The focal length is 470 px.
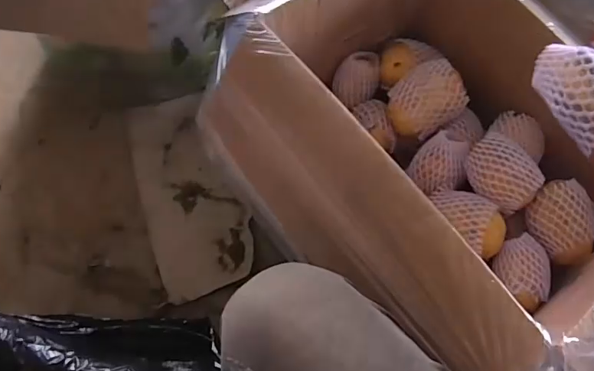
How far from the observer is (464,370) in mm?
387

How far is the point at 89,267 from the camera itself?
0.754 m

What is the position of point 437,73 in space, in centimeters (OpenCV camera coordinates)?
(17.2, -14.9, 57.9)

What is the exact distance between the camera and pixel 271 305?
335mm

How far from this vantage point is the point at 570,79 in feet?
1.131

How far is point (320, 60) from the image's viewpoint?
2.068ft

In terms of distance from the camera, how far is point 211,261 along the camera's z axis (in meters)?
0.733

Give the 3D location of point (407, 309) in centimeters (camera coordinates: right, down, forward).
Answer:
(10.1, 11.5, 41.6)

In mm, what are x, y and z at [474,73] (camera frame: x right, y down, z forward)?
(391, -270, 1010)

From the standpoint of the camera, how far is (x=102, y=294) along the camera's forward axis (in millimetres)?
749

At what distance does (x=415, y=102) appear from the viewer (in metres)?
0.592

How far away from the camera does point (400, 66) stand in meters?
0.632
